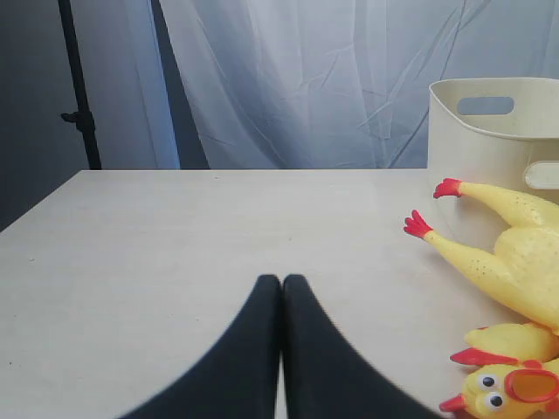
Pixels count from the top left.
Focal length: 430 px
Check which is nearer my gripper tips — the chicken at (515, 257) or the cream bin at (463, 144).
1. the chicken 2. the cream bin
Answer: 1
